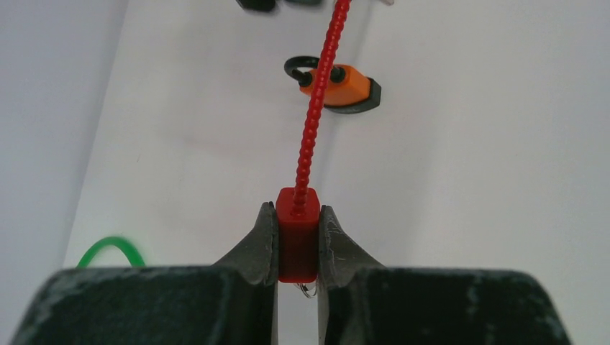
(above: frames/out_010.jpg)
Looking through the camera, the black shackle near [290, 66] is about 18.8 centimetres away.
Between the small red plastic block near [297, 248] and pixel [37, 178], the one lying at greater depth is pixel [37, 178].
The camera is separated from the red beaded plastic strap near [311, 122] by 11.7 centimetres.
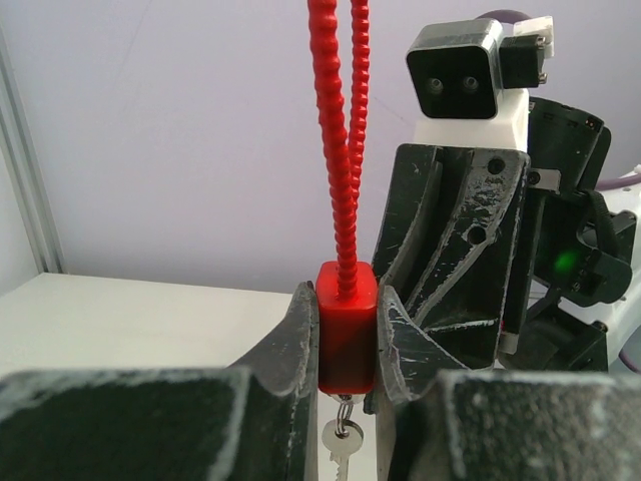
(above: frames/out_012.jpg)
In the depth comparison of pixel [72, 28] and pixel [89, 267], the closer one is pixel [72, 28].
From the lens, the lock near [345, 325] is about 11.7 centimetres away.
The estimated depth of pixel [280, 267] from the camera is 75.3 centimetres.
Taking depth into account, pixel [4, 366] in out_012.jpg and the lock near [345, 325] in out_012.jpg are 60.8 centimetres apart.
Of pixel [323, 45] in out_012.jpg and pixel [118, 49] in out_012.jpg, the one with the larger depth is pixel [118, 49] in out_012.jpg.
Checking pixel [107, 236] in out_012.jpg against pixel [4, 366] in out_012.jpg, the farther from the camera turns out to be pixel [107, 236] in out_012.jpg.
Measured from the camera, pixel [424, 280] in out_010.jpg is 3.4 centimetres away.
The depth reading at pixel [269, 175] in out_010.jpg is 27.8 centimetres.
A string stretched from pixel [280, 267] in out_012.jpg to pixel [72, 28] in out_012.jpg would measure 46.8 centimetres.
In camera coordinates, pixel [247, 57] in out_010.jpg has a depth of 32.0 centimetres.
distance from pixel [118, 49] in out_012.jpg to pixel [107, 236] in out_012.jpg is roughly 31.3 centimetres
